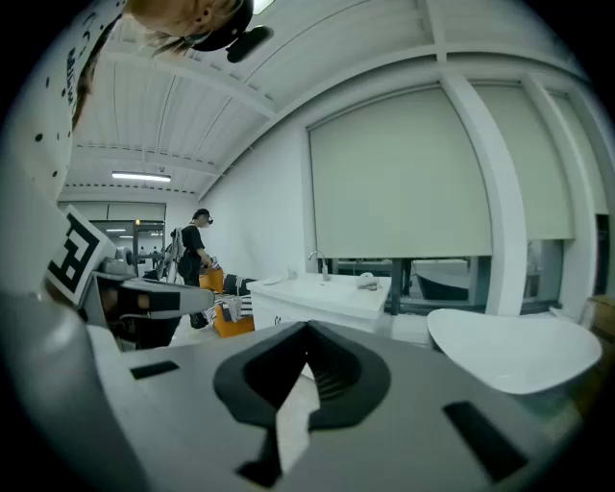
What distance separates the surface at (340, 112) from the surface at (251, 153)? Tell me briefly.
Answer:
Around 1.48 m, point to point.
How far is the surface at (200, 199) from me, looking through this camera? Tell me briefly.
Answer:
Estimated at 3.61 m.
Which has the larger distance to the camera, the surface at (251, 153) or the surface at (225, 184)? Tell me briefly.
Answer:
That's the surface at (225, 184).
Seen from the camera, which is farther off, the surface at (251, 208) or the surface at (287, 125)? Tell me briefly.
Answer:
The surface at (251, 208) is the more distant one.
